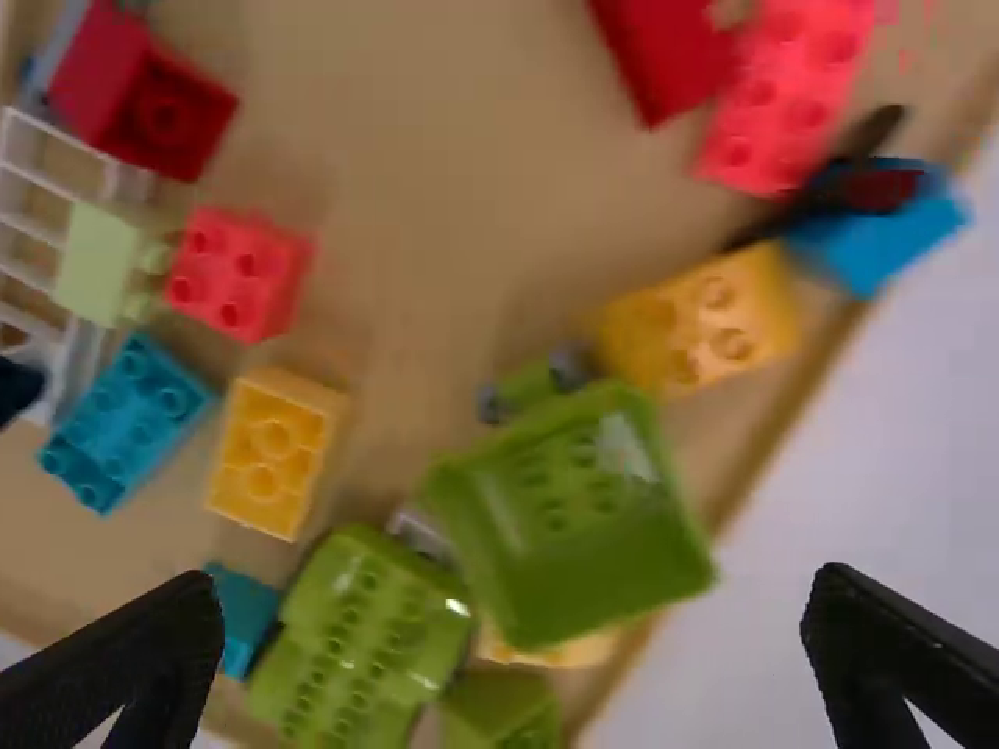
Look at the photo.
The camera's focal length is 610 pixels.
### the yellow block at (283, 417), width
approximately 3.3 cm

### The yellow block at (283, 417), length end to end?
approximately 5.2 cm

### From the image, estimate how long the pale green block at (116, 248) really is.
approximately 3.6 cm

